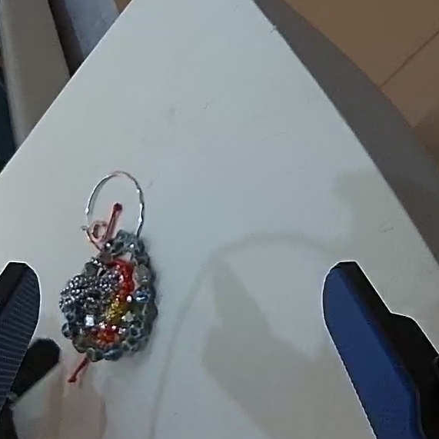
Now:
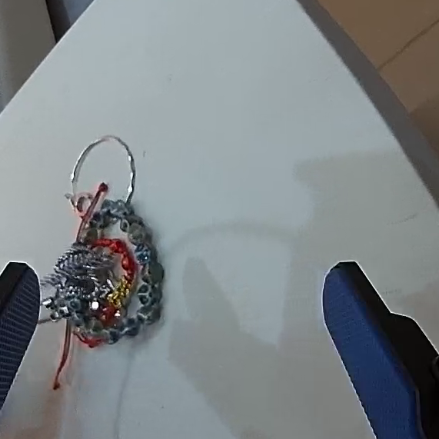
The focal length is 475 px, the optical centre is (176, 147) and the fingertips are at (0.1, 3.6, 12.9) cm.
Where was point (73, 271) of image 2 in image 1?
[85, 292]
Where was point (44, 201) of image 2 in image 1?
[61, 230]
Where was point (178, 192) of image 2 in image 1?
[184, 221]
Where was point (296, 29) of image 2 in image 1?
[284, 63]
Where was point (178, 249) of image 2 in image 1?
[186, 274]
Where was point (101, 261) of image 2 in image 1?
[112, 282]
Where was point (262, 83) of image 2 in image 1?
[256, 114]
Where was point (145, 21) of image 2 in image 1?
[148, 59]
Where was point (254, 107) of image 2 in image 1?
[250, 137]
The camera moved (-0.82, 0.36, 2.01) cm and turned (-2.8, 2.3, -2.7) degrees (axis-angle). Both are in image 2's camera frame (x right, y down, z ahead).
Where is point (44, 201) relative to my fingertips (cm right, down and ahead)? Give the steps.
Same point in image 1: (61, 230)
Lens distortion: small
With the camera's turn undone = (61, 230) rotated by (2.8, -2.3, 2.7) degrees = (38, 201)
Parallax in x = 38 - 44 = -6 px, too small to triangulate
Depth ≈ 28.9 cm
Right of the camera ≈ -8.2 cm
Down from the camera ≈ 3.4 cm
Offset = (right, down, depth) - fingertips = (-8.2, 3.4, 28.9) - (0.1, 3.6, 12.9) = (-8.3, -0.2, 16.0) cm
Between the fingers? no
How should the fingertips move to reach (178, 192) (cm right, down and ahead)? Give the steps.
Same point in image 1: (184, 221)
Lens distortion: small
With the camera's turn undone = (184, 221) rotated by (2.8, -2.3, 2.7) degrees = (162, 197)
Parallax in x = 162 - 178 = -16 px
Pixels from centre = 162 - 176 = -14 px
Depth = (focal length * move right - pixels from centre * move ahead) / parallax = (475 * (-0.82) - (-14) * 2.01) / (-16) = (-389.5 - (-28.14)) / (-16) = -361.36 / (-16) = 22.6 cm
Right of the camera = (x - centre x) * depth / focal length = (178 - 176) * 22.6 / 475 = 0.1 cm
Down from the camera = (y - centre y) * depth / focal length = (192 - 147) * 22.6 / 475 = 2.1 cm
Offset = (right, down, depth) - fingertips = (0.1, 2.1, 22.6) - (0.1, 3.6, 12.9) = (0.0, -1.5, 9.7) cm
Between the fingers? no
